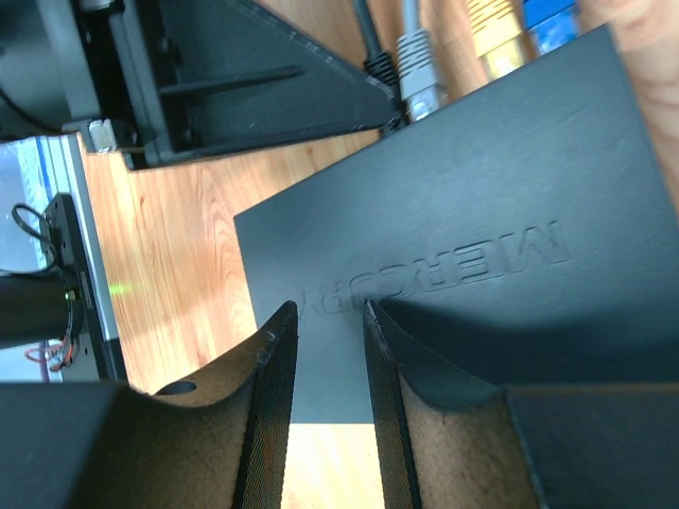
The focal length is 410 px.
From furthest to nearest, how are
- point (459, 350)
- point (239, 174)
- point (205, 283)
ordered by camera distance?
point (205, 283) > point (239, 174) > point (459, 350)

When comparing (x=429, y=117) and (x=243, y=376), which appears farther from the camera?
(x=429, y=117)

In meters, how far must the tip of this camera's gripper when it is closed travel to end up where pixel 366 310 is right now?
0.018

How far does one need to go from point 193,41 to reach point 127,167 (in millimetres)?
49

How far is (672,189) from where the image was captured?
0.114 meters

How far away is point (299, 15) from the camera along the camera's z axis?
7.71 inches

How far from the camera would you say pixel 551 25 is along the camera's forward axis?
0.366ft

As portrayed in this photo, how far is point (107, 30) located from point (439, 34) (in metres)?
0.115

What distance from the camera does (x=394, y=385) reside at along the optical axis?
0.081 metres

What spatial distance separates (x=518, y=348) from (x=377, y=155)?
77 millimetres

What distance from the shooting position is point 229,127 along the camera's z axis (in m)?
0.147

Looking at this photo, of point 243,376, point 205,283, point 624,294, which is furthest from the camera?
point 205,283

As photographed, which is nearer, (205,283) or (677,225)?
(677,225)

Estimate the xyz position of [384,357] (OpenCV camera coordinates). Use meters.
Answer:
(0.011, 0.024, 0.092)

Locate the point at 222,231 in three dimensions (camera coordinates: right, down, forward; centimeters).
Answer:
(-6.7, -1.2, 24.5)

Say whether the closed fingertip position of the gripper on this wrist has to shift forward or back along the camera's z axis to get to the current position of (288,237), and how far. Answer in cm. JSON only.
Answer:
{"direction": "forward", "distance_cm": 2.3}

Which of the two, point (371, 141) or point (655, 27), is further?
point (371, 141)

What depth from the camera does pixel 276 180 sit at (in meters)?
0.213

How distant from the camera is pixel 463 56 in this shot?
0.148 meters

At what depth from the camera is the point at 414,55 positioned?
13.8 centimetres

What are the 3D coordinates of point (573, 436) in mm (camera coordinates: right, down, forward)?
(18, 14, 31)

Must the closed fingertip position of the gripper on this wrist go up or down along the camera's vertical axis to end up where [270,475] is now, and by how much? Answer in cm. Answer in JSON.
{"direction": "down", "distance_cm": 2.3}

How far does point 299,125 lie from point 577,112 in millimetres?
86

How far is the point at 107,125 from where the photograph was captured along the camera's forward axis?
0.125m

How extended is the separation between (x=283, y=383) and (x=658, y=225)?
0.096 metres

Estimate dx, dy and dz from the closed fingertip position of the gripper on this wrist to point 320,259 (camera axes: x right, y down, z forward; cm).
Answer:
(-0.4, -1.8, 1.3)

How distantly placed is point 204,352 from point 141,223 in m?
0.113
